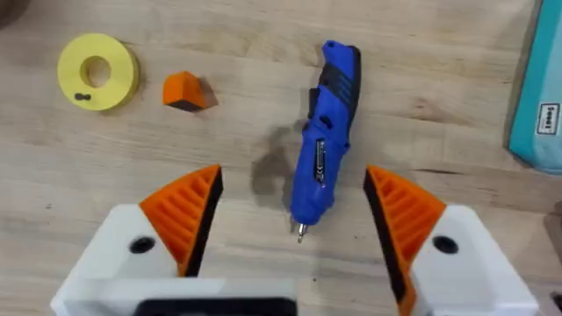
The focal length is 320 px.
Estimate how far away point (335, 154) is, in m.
0.35
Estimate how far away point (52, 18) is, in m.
0.39
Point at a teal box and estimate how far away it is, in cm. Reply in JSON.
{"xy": [540, 96], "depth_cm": 35.1}
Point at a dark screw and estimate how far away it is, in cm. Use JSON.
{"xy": [82, 96], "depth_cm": 36.5}
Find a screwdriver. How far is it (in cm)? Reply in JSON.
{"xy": [325, 140], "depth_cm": 34.6}
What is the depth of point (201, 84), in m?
0.39
